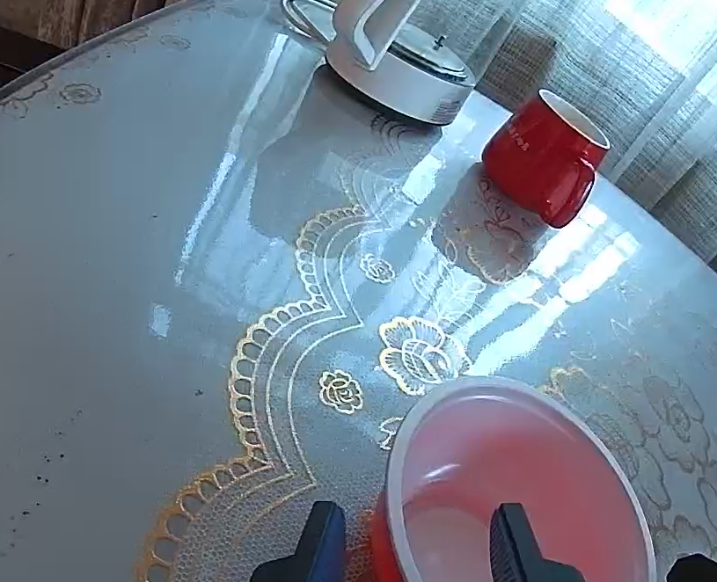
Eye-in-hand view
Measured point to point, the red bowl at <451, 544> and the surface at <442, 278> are 165 mm apart.
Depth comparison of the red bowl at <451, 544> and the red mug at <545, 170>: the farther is the red mug.
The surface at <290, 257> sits 270 mm from the camera.
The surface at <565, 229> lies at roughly 470 mm from the camera.
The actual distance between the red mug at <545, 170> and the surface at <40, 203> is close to 359 mm.
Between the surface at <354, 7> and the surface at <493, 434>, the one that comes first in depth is the surface at <493, 434>.
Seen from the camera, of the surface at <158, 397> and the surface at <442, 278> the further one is the surface at <442, 278>.
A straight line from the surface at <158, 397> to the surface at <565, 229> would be 398 mm long.
